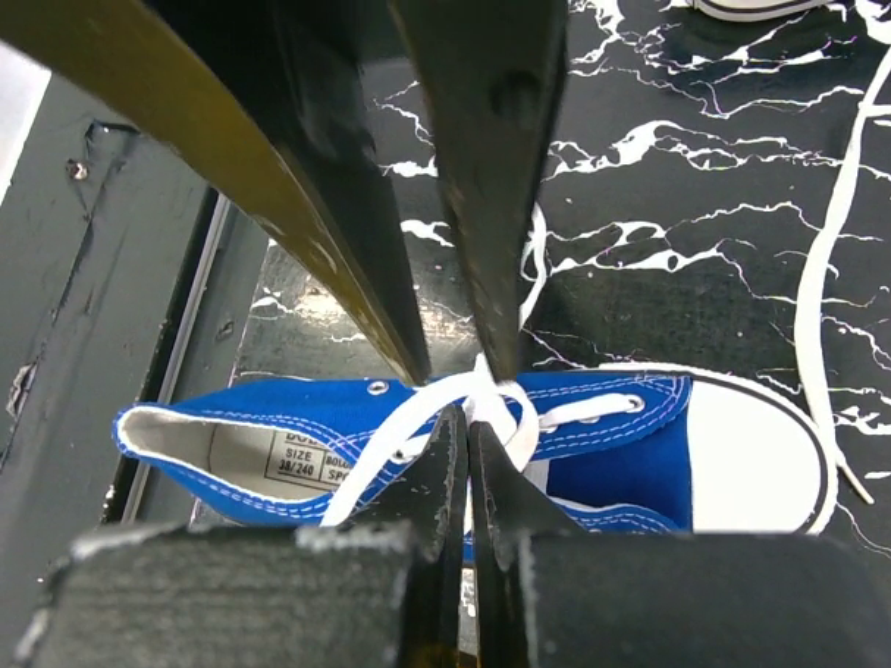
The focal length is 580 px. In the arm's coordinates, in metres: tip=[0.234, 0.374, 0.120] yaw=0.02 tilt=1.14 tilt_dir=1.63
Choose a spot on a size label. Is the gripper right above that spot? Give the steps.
Size label: at (298, 461)
Where the gripper would land: (468, 433)
Error right in the image ~ -0.085 m
Error up in the image ~ 0.003 m
Image right, in the arm's axes = (cos(yaw), sin(yaw)) = (cos(0.02), sin(0.02)) = (1.000, 0.020)
Image up, in the arm's axes = (-sin(yaw), cos(yaw)) = (-0.020, 1.000)
Move = error right * image right + error up * image up = -0.085 * (1.000, 0.020) + 0.003 * (-0.020, 1.000) = (-0.085, 0.001) m
Target = tip + move = (0.234, 0.374) + (-0.085, 0.001) = (0.149, 0.375) m
Length of the move = sqrt((-0.085)**2 + 0.001**2) = 0.085 m
Lined up (within 0.02 m)? 0.085 >= 0.02, so no
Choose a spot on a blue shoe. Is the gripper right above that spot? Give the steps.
Blue shoe: at (656, 448)
Where the gripper would land: (468, 433)
Error right in the image ~ 0.059 m
Error up in the image ~ 0.001 m
Image right, in the arm's axes = (cos(yaw), sin(yaw)) = (cos(0.02), sin(0.02)) = (1.000, 0.020)
Image up, in the arm's axes = (-sin(yaw), cos(yaw)) = (-0.020, 1.000)
Move = error right * image right + error up * image up = 0.059 * (1.000, 0.020) + 0.001 * (-0.020, 1.000) = (0.059, 0.002) m
Target = tip + move = (0.234, 0.374) + (0.059, 0.002) = (0.293, 0.376) m
Length of the move = sqrt(0.059**2 + 0.002**2) = 0.059 m
Lined up (within 0.02 m)? 0.059 >= 0.02, so no
